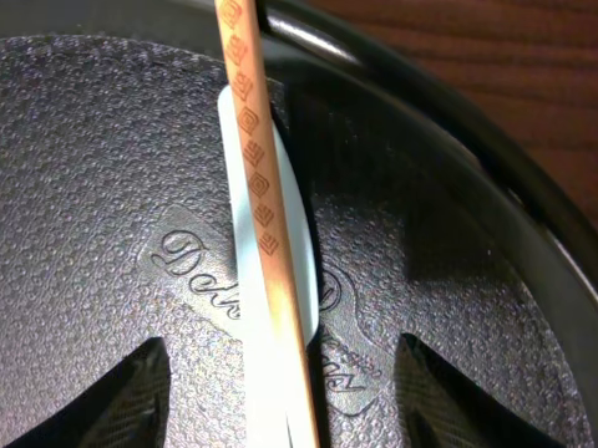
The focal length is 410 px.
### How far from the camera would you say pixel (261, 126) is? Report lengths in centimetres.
8.4 cm

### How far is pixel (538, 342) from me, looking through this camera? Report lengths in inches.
4.5 in

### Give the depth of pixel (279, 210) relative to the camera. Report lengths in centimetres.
8.9 cm

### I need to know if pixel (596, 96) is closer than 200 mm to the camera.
Yes

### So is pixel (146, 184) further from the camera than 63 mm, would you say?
Yes

